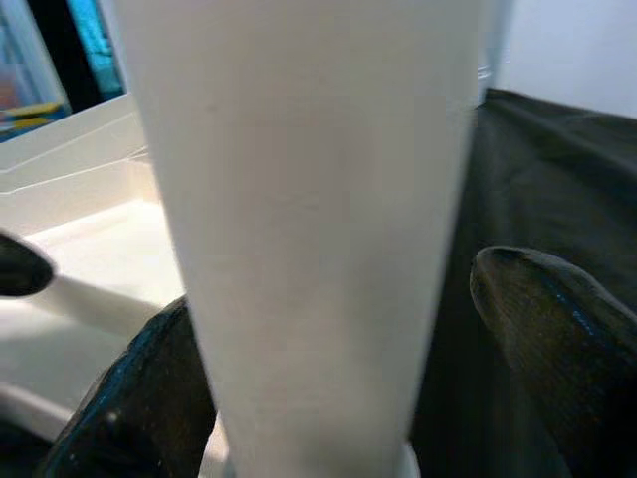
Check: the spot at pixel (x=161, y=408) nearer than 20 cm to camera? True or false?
true
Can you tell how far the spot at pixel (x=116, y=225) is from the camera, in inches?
Depth: 11 in.
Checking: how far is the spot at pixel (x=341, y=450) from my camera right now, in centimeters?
I'd say 6 cm.
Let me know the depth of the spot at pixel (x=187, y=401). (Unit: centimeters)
Its depth is about 7 cm.
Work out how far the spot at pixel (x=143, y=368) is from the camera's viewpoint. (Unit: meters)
That's 0.06 m.
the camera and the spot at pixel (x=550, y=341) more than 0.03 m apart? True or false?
true
